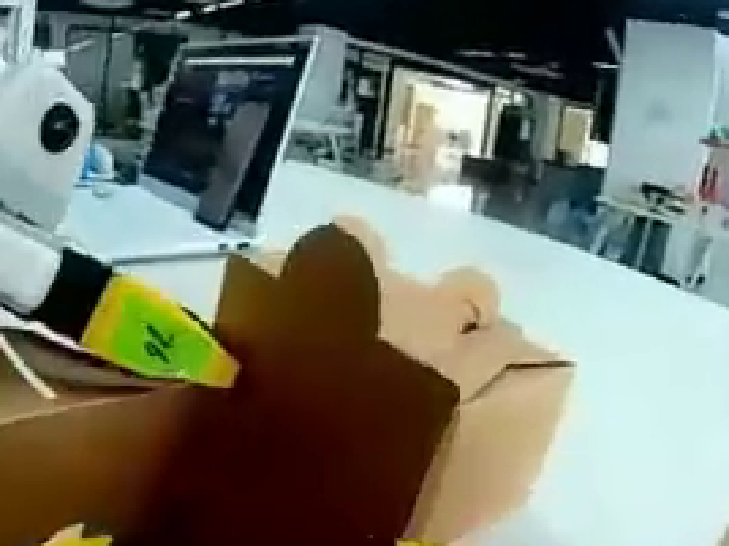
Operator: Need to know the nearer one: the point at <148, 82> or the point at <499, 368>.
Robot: the point at <499, 368>
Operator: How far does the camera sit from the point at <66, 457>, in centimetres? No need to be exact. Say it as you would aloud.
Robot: fifteen centimetres
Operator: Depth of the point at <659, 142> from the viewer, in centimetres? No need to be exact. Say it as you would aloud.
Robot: four hundred forty centimetres
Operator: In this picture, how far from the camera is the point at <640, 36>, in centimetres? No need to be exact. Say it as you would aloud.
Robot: four hundred forty-seven centimetres
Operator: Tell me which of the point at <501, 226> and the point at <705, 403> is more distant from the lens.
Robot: the point at <501, 226>
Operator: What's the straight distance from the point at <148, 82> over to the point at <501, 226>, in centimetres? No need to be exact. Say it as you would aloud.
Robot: five hundred one centimetres
